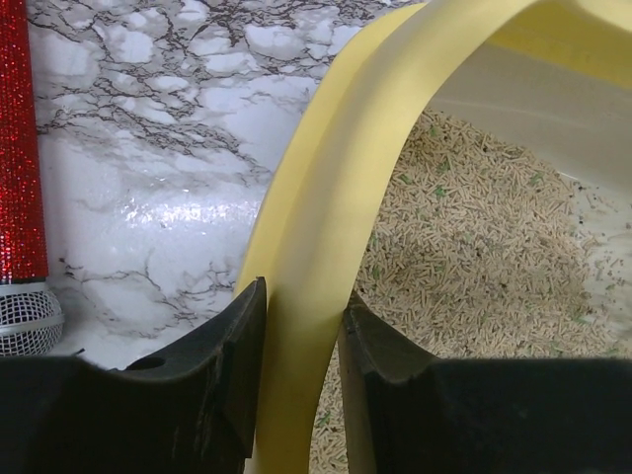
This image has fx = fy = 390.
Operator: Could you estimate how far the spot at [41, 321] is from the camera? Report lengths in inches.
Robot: 8.2 inches
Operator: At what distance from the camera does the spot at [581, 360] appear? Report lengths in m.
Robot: 0.034 meters
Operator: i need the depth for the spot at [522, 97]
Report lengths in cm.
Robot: 22.4 centimeters
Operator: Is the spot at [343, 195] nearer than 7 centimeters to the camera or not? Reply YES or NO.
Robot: NO
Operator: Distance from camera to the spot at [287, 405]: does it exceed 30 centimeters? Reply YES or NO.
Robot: NO
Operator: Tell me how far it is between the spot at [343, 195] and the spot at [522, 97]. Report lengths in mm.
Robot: 176 millimeters
